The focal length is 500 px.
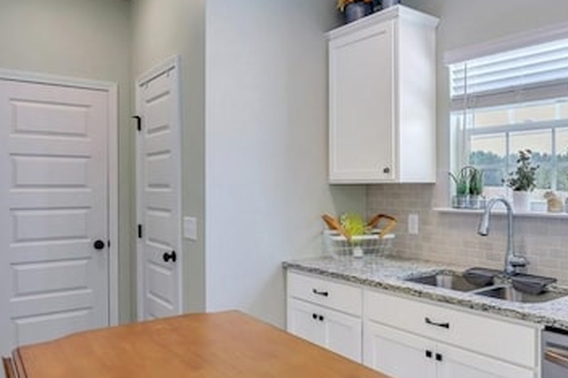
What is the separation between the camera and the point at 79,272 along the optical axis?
3.99m

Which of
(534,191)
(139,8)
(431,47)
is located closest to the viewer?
(534,191)

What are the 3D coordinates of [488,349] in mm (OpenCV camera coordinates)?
(793, 624, 1840)

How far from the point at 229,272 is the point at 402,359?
112 cm

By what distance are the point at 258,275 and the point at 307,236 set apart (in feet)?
1.35

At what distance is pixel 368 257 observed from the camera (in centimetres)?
315

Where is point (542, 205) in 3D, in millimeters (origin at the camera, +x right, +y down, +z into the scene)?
(1289, 84, 2325)

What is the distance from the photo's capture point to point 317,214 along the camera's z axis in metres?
3.26

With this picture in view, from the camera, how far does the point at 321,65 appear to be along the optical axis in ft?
10.9

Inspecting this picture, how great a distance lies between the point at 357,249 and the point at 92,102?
7.72ft

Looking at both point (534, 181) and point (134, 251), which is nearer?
point (534, 181)

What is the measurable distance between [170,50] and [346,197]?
1488 mm

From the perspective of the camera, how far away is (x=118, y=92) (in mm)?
4171

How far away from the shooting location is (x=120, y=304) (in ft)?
13.5

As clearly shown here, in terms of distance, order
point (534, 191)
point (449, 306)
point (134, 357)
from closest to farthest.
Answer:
point (134, 357)
point (449, 306)
point (534, 191)

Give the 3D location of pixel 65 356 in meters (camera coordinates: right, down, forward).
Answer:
(-0.57, 0.44, 1.43)

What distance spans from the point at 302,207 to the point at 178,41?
4.23 ft

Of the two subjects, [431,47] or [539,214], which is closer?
[539,214]

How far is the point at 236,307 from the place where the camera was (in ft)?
9.57

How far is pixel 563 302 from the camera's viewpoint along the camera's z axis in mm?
1803

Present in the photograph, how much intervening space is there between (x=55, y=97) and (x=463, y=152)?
295 centimetres

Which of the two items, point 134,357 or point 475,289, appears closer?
point 134,357

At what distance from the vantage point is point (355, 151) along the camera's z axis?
10.0 feet
